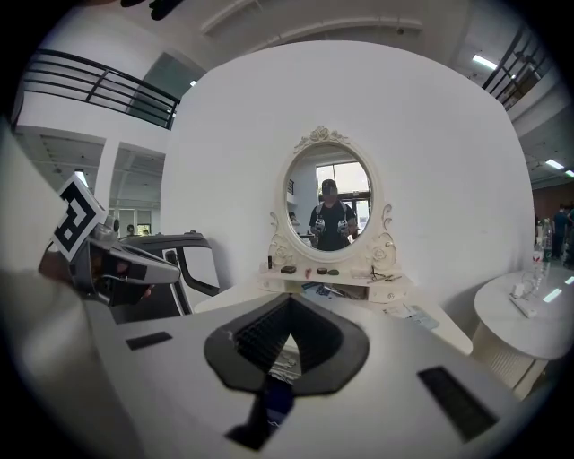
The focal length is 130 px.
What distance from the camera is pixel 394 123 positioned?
49.1 centimetres

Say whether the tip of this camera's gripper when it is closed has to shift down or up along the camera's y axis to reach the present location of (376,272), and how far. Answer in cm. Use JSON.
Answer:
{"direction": "down", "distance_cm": 14.5}

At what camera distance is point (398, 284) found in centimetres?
43.3

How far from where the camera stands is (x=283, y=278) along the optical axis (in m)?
0.62

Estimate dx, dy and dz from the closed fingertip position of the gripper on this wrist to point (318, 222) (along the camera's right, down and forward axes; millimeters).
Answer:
(158, -86, 591)

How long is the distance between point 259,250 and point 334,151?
69.9 centimetres

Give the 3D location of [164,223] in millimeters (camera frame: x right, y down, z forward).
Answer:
(-1631, -71, 1395)

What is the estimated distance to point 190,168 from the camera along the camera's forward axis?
1095 millimetres

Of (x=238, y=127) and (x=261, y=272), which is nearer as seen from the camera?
(x=261, y=272)

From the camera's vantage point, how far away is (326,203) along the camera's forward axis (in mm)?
678

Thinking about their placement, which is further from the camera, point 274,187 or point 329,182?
point 274,187

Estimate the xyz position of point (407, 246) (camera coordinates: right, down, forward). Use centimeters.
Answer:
(54.5, 7.9, 51.1)

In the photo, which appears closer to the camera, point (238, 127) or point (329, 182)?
point (329, 182)

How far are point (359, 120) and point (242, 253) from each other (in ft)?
3.42

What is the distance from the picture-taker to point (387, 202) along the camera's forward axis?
54.1 cm

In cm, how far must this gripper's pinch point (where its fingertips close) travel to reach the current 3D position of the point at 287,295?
0.6

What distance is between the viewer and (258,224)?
2.620ft

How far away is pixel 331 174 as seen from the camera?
2.159ft

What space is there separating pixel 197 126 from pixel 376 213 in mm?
1799

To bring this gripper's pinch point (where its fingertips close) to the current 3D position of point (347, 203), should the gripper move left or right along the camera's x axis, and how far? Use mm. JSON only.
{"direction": "right", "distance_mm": 293}

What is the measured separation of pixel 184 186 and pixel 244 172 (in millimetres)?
847

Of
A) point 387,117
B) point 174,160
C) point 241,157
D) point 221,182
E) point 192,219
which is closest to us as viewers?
point 387,117

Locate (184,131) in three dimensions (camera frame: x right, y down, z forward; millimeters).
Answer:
(-1314, -1219, 1212)

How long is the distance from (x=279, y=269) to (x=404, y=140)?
94.1 centimetres

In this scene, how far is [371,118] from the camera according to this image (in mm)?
531

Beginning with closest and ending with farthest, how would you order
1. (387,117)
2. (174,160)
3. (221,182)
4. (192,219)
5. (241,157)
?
(387,117)
(241,157)
(221,182)
(192,219)
(174,160)

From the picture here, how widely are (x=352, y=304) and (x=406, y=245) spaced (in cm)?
37.0
